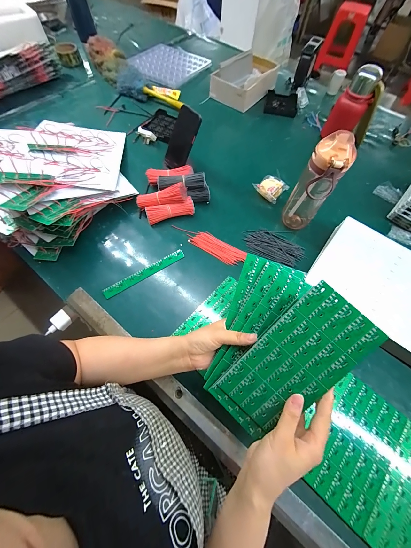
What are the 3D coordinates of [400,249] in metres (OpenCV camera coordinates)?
(0.445, -0.056, 0.482)

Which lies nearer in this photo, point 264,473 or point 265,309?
point 264,473

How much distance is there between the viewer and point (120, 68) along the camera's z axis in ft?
2.512

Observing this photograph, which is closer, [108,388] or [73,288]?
[108,388]

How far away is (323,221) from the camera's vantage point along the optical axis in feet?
1.833

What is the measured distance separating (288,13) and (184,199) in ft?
7.401

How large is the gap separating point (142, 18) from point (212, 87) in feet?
2.316

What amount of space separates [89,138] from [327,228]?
0.704m

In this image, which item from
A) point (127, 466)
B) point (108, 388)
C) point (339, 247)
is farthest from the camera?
point (339, 247)

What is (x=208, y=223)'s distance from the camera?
54.4 centimetres

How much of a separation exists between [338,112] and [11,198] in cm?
87.6

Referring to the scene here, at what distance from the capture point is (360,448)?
344mm

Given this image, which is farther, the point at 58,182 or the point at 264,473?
the point at 58,182

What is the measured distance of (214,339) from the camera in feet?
0.979

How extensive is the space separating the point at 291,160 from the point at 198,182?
35.2cm

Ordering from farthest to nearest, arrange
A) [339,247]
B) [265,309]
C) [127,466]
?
1. [339,247]
2. [265,309]
3. [127,466]

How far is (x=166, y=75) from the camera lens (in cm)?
81.6

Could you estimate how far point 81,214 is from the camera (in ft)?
1.549

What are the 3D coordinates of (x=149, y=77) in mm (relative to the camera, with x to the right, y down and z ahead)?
(-211, -740, 799)

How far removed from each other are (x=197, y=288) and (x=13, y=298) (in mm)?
1232

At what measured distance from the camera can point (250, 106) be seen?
75.6cm

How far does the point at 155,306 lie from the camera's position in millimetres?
442

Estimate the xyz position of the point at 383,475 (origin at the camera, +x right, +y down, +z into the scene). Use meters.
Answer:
(0.277, 0.315, 0.330)
